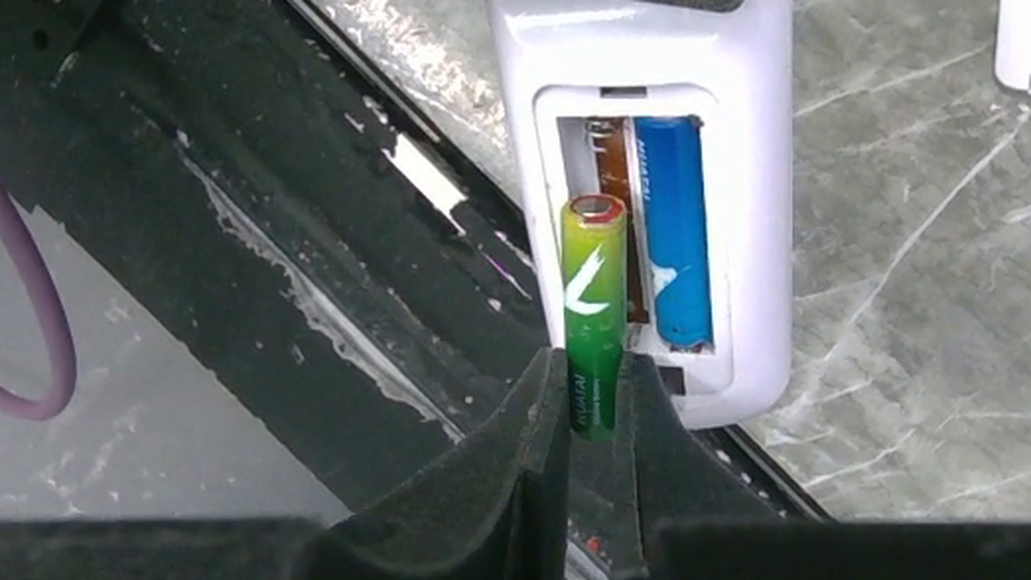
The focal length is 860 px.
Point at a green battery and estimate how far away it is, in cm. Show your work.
Position in the image: (592, 216)
Endpoints: (595, 194), (595, 438)
Size in pixels = 438 − 194 = 244 px
Real size ≈ 4.0 cm
Depth = focal length × real size / size in pixels = 860 × 4.0 / 244 = 14.1 cm
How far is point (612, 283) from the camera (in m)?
0.131
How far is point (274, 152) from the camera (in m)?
0.288
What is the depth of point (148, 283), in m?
0.305
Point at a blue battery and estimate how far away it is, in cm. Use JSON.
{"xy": [667, 137], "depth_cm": 12.4}
